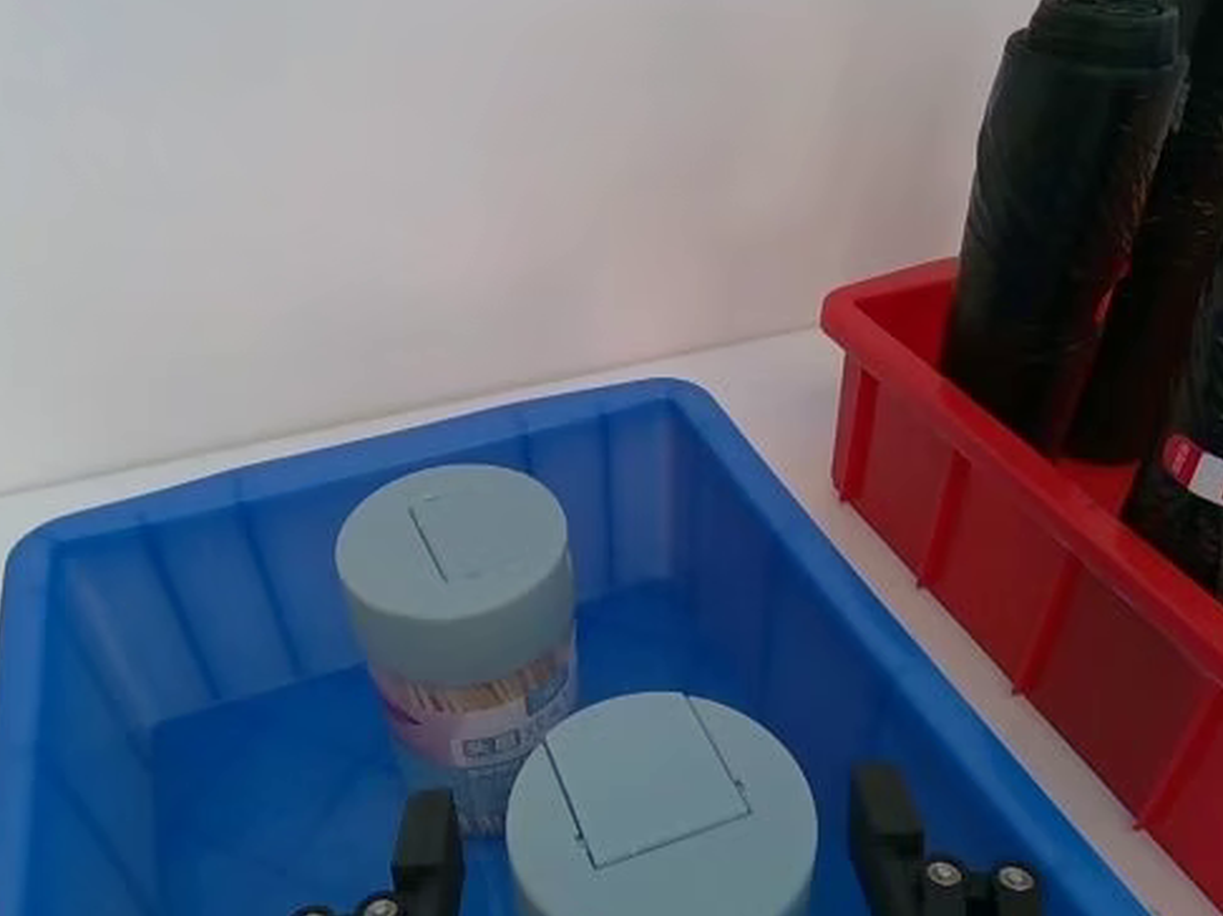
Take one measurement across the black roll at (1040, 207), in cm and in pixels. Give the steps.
Real span ≈ 4.0 cm
Opposite edges: (974, 187), (1131, 235)
Span in the image = √((1131 − 974)² + (235 − 187)²) = 164 px
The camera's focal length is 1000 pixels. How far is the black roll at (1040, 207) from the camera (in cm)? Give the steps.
Depth = focal length × real span / span in the image = 1000 × 4.0 / 164 = 24.4 cm
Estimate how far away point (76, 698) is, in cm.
20.9
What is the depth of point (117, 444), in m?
0.347
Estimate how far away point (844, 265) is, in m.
0.422
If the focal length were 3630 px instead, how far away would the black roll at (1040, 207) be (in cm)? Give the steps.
Depth = focal length × real span / span in the image = 3630 × 4.0 / 164 = 88.5 cm
